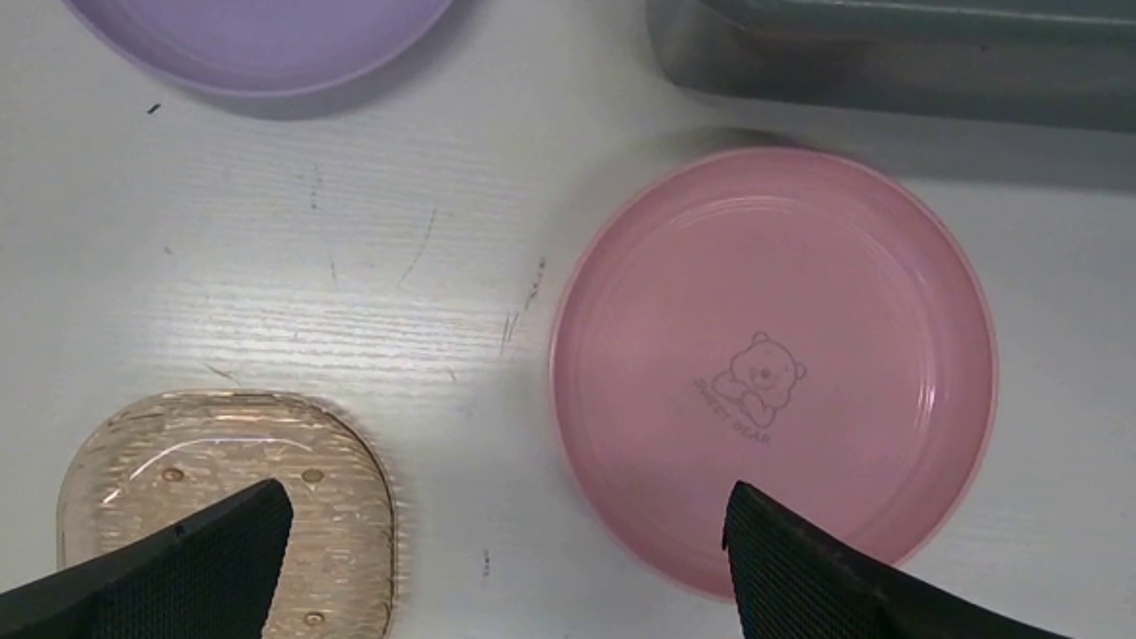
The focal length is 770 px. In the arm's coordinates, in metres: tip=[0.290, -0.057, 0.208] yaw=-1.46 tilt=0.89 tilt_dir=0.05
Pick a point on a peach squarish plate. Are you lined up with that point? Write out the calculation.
Peach squarish plate: pixel (325, 542)
Where the gripper would land if lowered straight down: (491, 448)
Gap right in the picture ≈ -0.073 m
Gap up in the picture ≈ -0.042 m
Picture right, in the arm's axes = (cos(yaw), sin(yaw)) = (cos(-1.46), sin(-1.46)) = (0.111, -0.994)
Picture up, in the arm's axes = (-sin(yaw), cos(yaw)) = (0.994, 0.111)
Move = gap right · picture right + gap up · picture up = -0.073 · (0.111, -0.994) + (-0.042) · (0.994, 0.111) = (-0.050, 0.068) m
New position = tip + move = (0.290, -0.057) + (-0.050, 0.068) = (0.240, 0.011) m
Distance to move = √((-0.050)² + 0.068²) = 0.084 m
Lined up (within 0.02 m)? 0.084 ≥ 0.02, so no
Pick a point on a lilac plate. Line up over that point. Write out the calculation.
Lilac plate: pixel (261, 4)
Where the gripper would land if lowered straight down: (491, 448)
Gap right in the picture ≈ -0.103 m
Gap up in the picture ≈ 0.196 m
Picture right, in the arm's axes = (cos(yaw), sin(yaw)) = (cos(-1.46), sin(-1.46)) = (0.111, -0.994)
Picture up, in the arm's axes = (-sin(yaw), cos(yaw)) = (0.994, 0.111)
Move = gap right · picture right + gap up · picture up = -0.103 · (0.111, -0.994) + 0.196 · (0.994, 0.111) = (0.183, 0.124) m
New position = tip + move = (0.290, -0.057) + (0.183, 0.124) = (0.473, 0.067) m
Distance to move = √(0.183² + 0.124²) = 0.221 m
Lined up before the move (within 0.02 m)? 0.221 ≥ 0.02, so no
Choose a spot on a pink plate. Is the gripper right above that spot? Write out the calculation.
Pink plate: pixel (771, 362)
Where the gripper would land if lowered straight down: (491, 448)
Gap right in the picture ≈ 0.128 m
Gap up in the picture ≈ 0.041 m
Picture right, in the arm's axes = (cos(yaw), sin(yaw)) = (cos(-1.46), sin(-1.46)) = (0.111, -0.994)
Picture up, in the arm's axes = (-sin(yaw), cos(yaw)) = (0.994, 0.111)
Move = gap right · picture right + gap up · picture up = 0.128 · (0.111, -0.994) + 0.041 · (0.994, 0.111) = (0.055, -0.123) m
New position = tip + move = (0.290, -0.057) + (0.055, -0.123) = (0.345, -0.180) m
Distance to move = √(0.055² + (-0.123)²) = 0.135 m
Lined up (within 0.02 m)? 0.135 ≥ 0.02, so no
